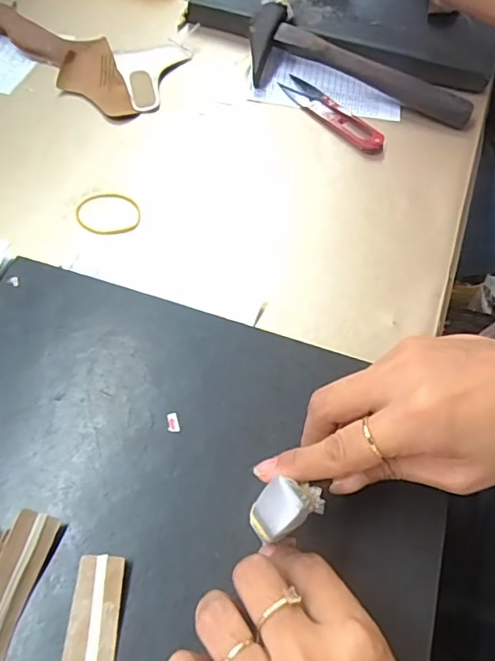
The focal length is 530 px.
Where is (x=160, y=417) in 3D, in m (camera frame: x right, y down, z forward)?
(-0.051, 0.051, 0.314)

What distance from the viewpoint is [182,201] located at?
16.62 inches

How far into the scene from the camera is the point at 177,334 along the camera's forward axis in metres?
0.341

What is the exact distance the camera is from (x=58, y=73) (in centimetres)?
47.5

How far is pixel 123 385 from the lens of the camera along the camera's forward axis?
32.3 cm

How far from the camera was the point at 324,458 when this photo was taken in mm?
237

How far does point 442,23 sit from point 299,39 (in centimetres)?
14.8

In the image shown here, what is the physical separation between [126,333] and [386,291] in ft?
0.615

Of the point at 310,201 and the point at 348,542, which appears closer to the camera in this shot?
the point at 348,542

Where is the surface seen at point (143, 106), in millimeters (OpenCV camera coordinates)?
(-91, -197, 464)

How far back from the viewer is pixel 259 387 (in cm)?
32.5

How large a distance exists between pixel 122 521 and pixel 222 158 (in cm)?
30.1

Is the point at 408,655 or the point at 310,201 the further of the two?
the point at 310,201

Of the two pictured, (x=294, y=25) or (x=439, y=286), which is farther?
(x=294, y=25)

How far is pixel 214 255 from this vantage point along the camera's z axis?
396 millimetres

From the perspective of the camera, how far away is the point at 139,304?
34.9 centimetres

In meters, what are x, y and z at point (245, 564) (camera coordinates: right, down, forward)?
(-0.001, 0.099, 0.226)

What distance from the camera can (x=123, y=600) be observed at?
269 mm

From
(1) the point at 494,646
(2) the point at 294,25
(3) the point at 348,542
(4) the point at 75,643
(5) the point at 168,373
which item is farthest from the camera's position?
(2) the point at 294,25

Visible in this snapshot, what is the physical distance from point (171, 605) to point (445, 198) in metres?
0.355

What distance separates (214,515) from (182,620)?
0.051 meters

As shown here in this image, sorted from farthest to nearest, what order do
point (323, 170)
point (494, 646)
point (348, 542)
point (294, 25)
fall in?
point (294, 25) → point (323, 170) → point (494, 646) → point (348, 542)

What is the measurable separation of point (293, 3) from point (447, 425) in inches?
17.20
